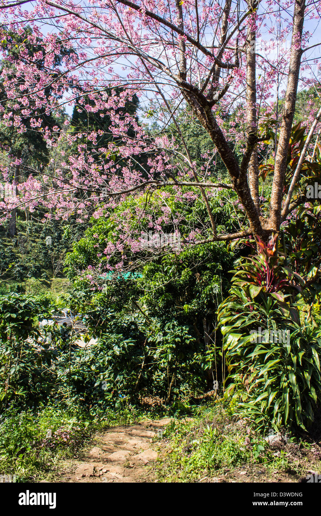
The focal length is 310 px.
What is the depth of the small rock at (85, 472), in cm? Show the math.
Edges: (75, 471), (94, 471)
True size ≈ 14.4 cm
Size in pixels = 94 - 75 = 19 px
Distance = focal length × true size / size in pixels = 310 × 14.4 / 19 = 234.9 cm
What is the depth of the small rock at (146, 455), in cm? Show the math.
Edges: (135, 459), (156, 452)
True size ≈ 19.4 cm
Size in pixels = √((156 - 135)² + (459 - 452)²) = 22 px
Distance = focal length × true size / size in pixels = 310 × 19.4 / 22 = 273.4 cm
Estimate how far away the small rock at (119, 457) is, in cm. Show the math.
Edges: (108, 456), (127, 456)
True size ≈ 16.9 cm
Size in pixels = 127 - 108 = 19 px
Distance = focal length × true size / size in pixels = 310 × 16.9 / 19 = 275.7 cm
